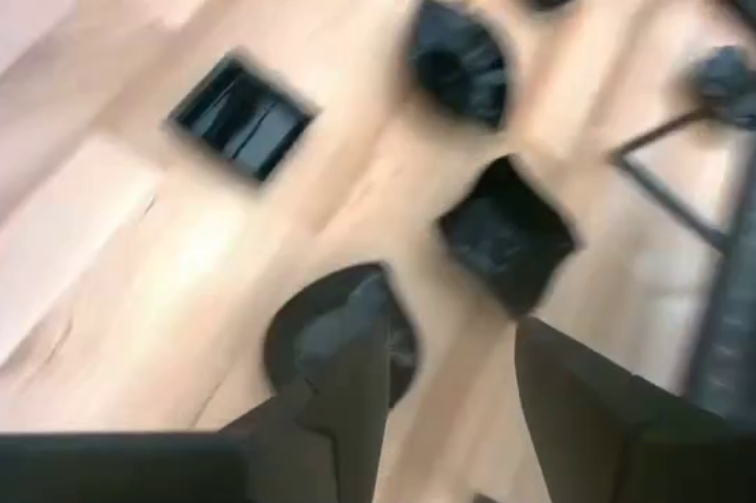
<question>which direction should the robot hand go, and how much, to face the glossy black mini plate located at (x=244, y=119) straight on
Round it.</question>
<answer>left by 4 in; up by 1 in</answer>
<question>What's the depth of the glossy black mini plate located at (x=244, y=119) in this frame? Round it.</question>
<answer>11 in</answer>
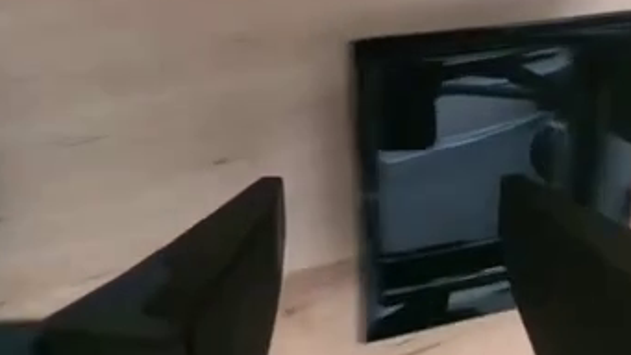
<question>What's the depth of the small glossy black square plate located at (x=487, y=104) in this frame? Round it.</question>
<answer>4 in</answer>
